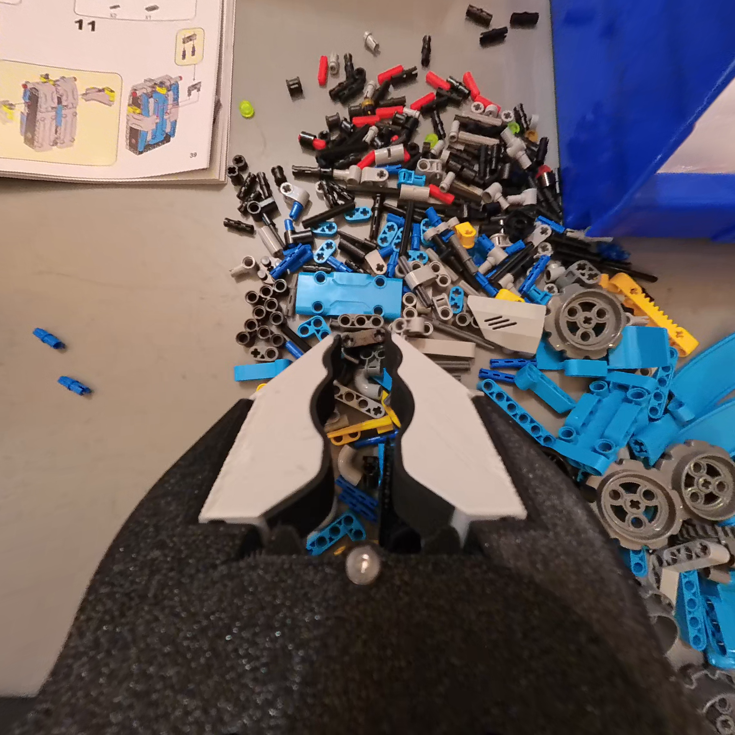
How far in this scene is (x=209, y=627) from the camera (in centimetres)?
4.5

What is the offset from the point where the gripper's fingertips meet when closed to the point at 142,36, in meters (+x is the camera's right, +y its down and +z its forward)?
(-0.134, -0.184, 0.034)

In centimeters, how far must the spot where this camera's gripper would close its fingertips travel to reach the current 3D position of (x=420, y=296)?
3.8

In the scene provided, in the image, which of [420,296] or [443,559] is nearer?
[443,559]

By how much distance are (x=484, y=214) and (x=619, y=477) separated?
15.1 cm

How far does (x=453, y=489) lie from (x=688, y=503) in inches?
6.06

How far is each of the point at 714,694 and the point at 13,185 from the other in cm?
44.1

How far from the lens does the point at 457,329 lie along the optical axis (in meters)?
0.165

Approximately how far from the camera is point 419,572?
5.1 cm

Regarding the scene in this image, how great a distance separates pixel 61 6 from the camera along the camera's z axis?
18.3 centimetres

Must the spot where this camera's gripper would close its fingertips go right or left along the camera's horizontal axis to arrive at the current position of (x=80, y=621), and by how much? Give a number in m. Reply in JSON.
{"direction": "left", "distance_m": 0.044}

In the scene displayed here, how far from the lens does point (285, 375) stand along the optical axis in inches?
4.10

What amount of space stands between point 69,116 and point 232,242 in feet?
0.391

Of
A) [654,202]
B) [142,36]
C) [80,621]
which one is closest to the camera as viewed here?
[80,621]

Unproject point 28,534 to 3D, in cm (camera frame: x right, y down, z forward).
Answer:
(-17.2, 8.5, 15.6)

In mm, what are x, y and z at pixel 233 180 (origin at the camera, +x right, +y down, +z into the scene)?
(-76, -107, 176)

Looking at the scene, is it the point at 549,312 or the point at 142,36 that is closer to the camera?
the point at 549,312

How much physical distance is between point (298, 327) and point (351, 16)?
201 millimetres

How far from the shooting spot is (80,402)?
0.540 ft

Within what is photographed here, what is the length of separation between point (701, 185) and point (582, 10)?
11.6 centimetres

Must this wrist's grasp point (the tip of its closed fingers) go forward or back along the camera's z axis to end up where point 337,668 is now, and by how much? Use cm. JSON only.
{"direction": "back", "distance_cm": 11.1}

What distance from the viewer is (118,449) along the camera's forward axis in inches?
6.38

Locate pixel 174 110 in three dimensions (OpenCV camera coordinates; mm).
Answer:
(-112, -150, 180)

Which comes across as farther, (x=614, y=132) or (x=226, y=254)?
(x=226, y=254)

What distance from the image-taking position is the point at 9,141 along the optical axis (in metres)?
0.171

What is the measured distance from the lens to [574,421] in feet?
0.506

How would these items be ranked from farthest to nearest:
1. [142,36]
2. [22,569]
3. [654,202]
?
[142,36]
[22,569]
[654,202]
